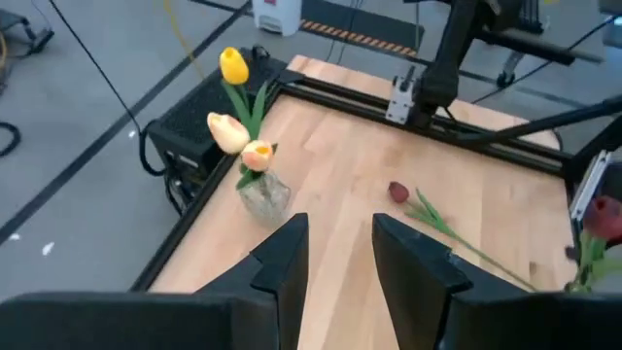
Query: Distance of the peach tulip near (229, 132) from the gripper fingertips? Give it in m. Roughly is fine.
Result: 0.24 meters
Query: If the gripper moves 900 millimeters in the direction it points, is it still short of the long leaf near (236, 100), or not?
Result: nope
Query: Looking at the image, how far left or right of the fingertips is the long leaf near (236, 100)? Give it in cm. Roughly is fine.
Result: left: 12 centimeters
